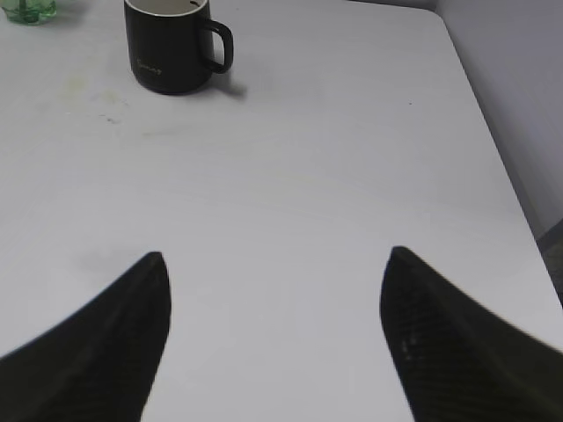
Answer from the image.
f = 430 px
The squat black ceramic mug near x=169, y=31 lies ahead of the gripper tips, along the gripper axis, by 13.0 inches.
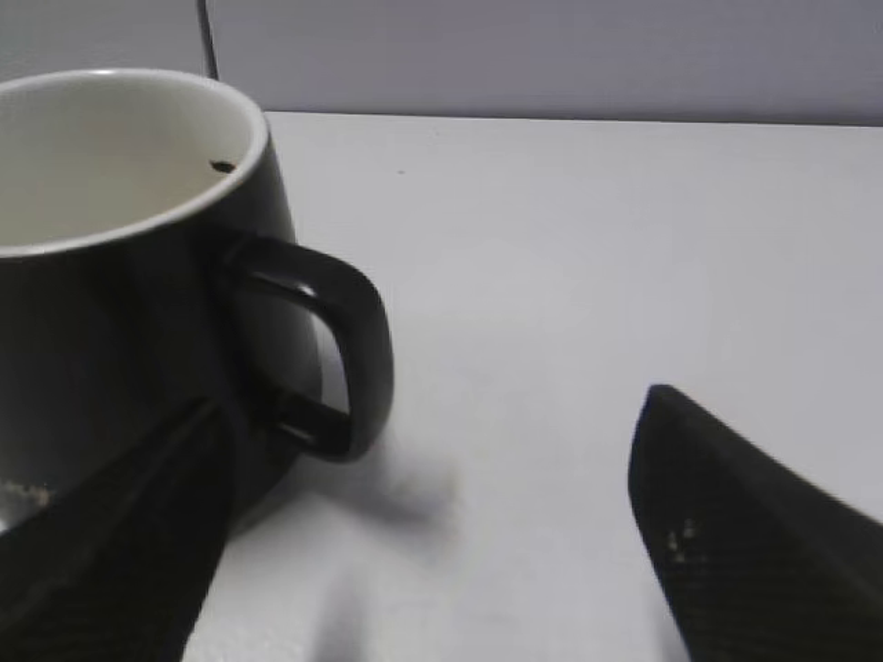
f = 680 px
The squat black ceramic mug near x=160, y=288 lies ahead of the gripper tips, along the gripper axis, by 0.4 inches.
